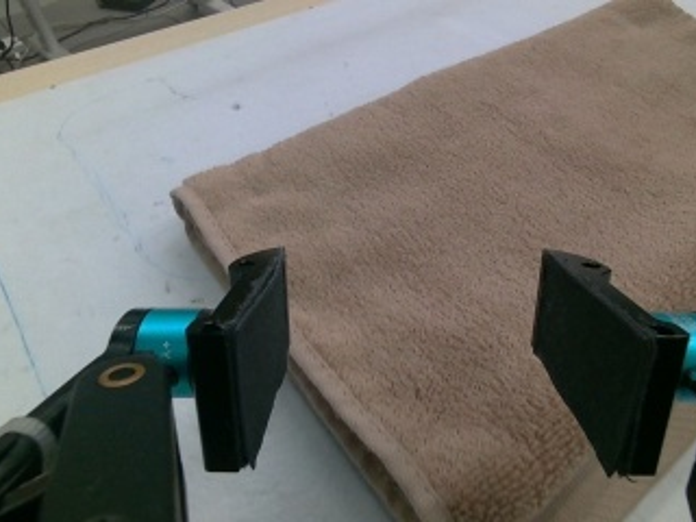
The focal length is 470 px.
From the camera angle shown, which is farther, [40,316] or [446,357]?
[40,316]

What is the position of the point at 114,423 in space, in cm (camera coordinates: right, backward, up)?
(-2.9, -5.9, -2.0)

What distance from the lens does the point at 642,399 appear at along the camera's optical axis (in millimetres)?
68

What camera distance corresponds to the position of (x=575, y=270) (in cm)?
9.0

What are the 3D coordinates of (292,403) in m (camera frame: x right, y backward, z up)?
(-0.019, -0.166, -0.050)

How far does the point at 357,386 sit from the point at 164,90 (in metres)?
0.248

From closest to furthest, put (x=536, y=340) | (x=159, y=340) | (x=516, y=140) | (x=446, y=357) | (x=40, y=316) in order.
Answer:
(x=159, y=340) < (x=536, y=340) < (x=446, y=357) < (x=40, y=316) < (x=516, y=140)

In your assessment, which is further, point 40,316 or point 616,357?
point 40,316

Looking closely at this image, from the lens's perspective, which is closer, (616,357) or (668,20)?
(616,357)

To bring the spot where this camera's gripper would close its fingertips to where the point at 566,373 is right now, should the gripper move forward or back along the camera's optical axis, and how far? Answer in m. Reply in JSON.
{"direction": "back", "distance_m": 0.025}

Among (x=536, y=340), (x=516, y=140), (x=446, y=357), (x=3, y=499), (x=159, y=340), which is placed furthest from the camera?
(x=516, y=140)

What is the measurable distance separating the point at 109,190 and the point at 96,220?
0.87 inches

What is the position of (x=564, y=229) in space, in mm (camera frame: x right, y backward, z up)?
(88, -187, 13)

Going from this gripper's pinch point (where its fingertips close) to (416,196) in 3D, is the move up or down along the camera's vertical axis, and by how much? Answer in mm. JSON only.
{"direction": "up", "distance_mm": 35}

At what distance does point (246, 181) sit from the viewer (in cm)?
20.6

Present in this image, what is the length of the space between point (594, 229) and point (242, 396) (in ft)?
0.539

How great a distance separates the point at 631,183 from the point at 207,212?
18.2 centimetres

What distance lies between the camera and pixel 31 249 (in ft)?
0.709

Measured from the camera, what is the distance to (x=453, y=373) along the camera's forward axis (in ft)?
0.477

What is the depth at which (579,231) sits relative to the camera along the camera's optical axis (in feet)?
0.608

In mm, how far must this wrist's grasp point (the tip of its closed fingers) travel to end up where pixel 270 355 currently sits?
39

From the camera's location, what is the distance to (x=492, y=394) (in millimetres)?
138

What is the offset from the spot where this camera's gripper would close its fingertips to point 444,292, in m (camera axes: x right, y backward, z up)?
(0.021, -0.056, -0.004)

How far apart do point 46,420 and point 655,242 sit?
0.636 ft

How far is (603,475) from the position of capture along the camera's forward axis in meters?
0.144

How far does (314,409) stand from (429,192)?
0.330 ft

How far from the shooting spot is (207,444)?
0.074 m
